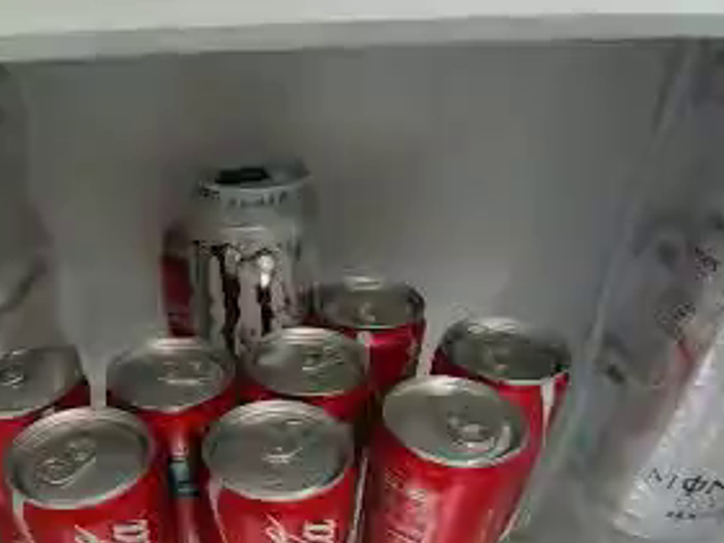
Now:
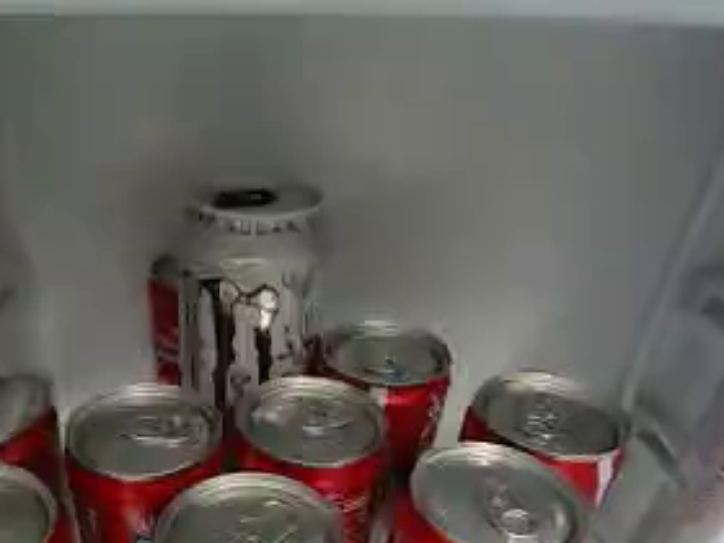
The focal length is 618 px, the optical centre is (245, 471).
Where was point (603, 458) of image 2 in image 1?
[546, 382]
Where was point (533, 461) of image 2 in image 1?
[489, 388]
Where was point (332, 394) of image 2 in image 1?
[324, 340]
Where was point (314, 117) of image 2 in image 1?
[299, 98]
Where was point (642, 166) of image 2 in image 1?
[593, 127]
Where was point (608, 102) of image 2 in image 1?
[560, 70]
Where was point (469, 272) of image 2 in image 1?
[444, 231]
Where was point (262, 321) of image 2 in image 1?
[262, 280]
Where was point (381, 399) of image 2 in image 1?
[366, 341]
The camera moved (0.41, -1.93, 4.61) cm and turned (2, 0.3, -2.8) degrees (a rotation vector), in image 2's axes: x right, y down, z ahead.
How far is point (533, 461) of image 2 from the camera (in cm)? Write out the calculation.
Match in image 1: (489, 388)
Lens distortion: small
Corrected for the turn = (489, 388) rotated by (-2, -0.3, 2.8) degrees = (488, 422)
Disparity in x = 488 - 533 = -45 px
Pixels from centre = 488 - 245 = 243 px
Depth = (focal length · move right - pixels from centre · move ahead) / disparity = (618 · 0.41 - 243 · 4.61) / (-45) = (253.38 - 1120.23) / (-45) = -866.85 / (-45) = 19.3 cm
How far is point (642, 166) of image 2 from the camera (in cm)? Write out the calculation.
Match in image 1: (593, 127)
Lens distortion: small
Corrected for the turn = (593, 127) rotated by (-2, -0.3, 2.8) degrees = (598, 172)
Disparity in x = 598 - 642 = -44 px
Pixels from centre = 598 - 245 = 353 px
Depth = (focal length · move right - pixels from centre · move ahead) / disparity = (618 · 0.41 - 353 · 4.61) / (-44) = (253.38 - 1627.33) / (-44) = -1373.95 / (-44) = 31.2 cm
